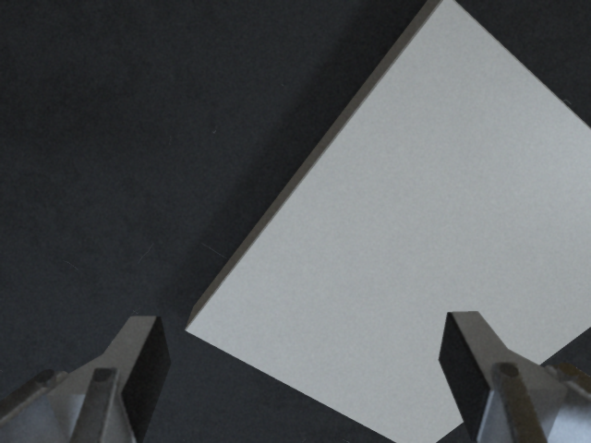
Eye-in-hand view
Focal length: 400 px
what depth is the box @ 416,233 at
No need to be exact. 23 cm
From where this photo was taken, how far away is point 567,234? No need to be exact. 23 cm
So how far away from us is point 322,255 in this picture? No need to be exact. 23 cm
Depth to point 308,22, please. No need to be exact. 21 cm
How far apart are point 337,243 and the box @ 416,233 in real space, point to point? No need to be exact. 4 cm
In three-dimensional space, how far apart are point 196,142 and point 567,234? No need to be exact. 22 cm
Need depth of point 418,163 from the camera. No need to be exact. 21 cm
